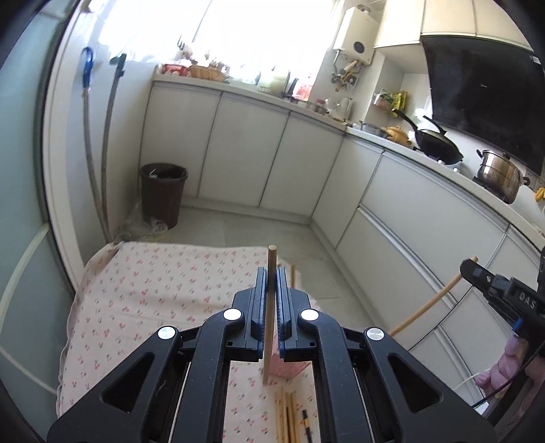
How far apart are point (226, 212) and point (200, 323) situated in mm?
1024

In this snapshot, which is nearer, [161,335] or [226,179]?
[161,335]

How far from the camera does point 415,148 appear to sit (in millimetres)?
1084

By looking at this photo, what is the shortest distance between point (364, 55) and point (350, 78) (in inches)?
11.04

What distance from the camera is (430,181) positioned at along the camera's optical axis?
661 millimetres

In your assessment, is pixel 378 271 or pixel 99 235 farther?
pixel 378 271

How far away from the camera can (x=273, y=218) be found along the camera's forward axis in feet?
4.842

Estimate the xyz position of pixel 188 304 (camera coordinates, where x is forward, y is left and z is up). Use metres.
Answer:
(0.423, 0.191, -0.185)

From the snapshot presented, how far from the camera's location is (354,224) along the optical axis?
1086 millimetres

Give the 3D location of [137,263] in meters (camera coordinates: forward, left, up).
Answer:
(0.463, 0.356, -0.107)

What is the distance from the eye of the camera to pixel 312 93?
151.3cm

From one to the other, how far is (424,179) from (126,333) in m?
1.074

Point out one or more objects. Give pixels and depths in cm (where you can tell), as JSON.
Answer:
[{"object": "chopstick", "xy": [270, 317]}, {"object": "cloth", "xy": [154, 290], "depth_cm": 41.6}]

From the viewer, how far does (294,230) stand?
1.459m

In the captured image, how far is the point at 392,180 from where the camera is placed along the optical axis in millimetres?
857

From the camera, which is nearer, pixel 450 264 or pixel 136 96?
pixel 450 264

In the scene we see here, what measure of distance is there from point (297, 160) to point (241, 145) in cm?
36.1

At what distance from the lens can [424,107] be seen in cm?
109.3
